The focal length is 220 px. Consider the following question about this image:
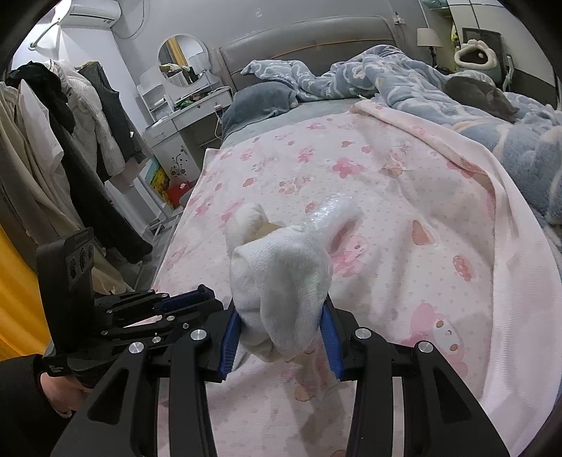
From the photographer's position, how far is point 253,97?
2.893ft

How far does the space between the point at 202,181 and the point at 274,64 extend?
3.464 ft

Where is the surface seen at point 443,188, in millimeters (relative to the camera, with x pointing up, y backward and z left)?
(50, -173, -169)

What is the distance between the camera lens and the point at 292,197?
309mm

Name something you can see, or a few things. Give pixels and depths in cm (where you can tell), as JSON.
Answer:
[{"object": "white dresser", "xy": [179, 130], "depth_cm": 139.2}, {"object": "white fluffy sock", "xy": [281, 278], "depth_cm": 9.2}, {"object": "grey cat", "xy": [481, 95]}]

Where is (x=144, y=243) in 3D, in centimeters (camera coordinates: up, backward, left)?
(-2.3, -66.5, 49.1)

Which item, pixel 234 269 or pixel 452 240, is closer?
pixel 234 269

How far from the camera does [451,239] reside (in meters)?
0.163

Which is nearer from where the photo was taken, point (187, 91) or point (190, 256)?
point (190, 256)

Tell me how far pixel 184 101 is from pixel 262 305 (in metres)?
1.926

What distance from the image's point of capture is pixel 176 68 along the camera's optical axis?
1370mm

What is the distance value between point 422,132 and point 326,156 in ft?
0.627

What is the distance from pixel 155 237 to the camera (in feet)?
4.319

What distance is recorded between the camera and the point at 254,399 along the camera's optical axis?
5.03 inches

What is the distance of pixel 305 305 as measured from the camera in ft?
0.315

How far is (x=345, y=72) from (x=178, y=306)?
0.929 m

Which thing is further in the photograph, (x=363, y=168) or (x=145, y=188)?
(x=145, y=188)

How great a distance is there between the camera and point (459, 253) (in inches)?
5.85
